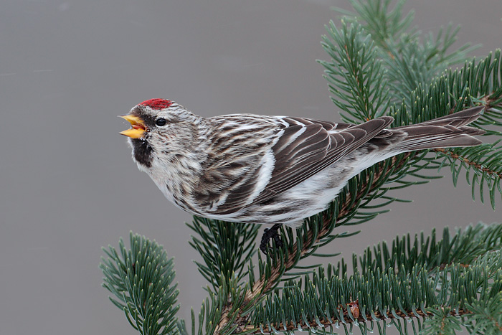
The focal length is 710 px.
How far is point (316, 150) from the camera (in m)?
0.248
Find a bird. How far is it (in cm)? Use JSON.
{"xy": [271, 159], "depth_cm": 24.9}
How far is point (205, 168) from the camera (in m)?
0.247
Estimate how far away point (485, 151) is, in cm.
21.6
